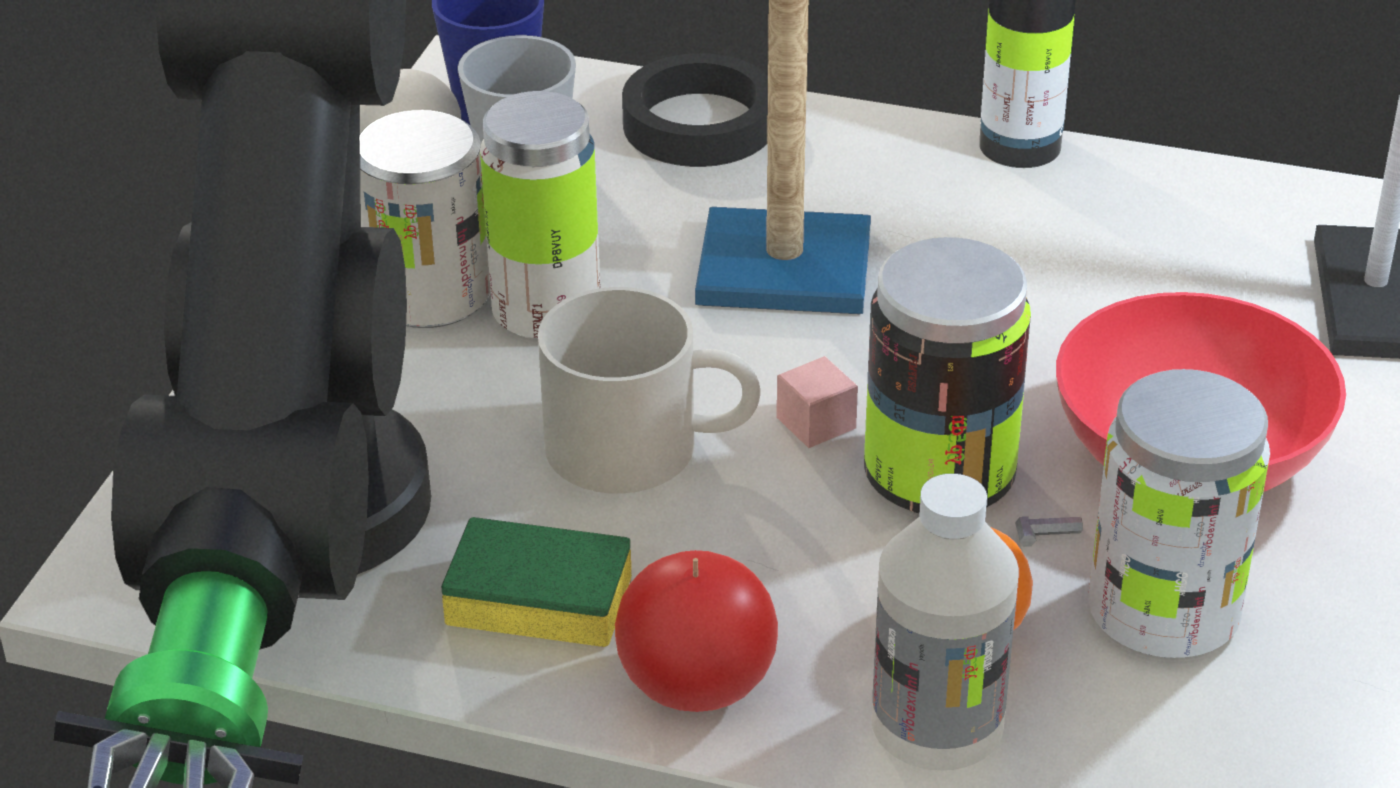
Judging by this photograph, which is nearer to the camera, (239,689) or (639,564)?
(239,689)

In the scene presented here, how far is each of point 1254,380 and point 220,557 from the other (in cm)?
59.8

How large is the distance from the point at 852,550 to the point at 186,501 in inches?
14.14

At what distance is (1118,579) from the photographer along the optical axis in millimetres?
1254

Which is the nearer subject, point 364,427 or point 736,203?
point 364,427

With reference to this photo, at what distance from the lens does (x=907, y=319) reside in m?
1.29

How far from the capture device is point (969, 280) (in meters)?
1.30

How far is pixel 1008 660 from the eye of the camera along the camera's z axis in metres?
1.20

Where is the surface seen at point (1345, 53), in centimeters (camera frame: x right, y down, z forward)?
(76.9, -40.5, 300.8)

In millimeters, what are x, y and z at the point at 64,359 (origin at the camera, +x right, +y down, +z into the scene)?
(-645, -35, 2566)

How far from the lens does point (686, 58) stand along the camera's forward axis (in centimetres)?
168.6

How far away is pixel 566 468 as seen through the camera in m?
1.38

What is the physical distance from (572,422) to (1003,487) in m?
0.23

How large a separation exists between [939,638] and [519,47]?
586mm

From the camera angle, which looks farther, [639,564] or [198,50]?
[639,564]

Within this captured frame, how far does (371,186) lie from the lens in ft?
4.72

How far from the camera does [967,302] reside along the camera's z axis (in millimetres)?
1288
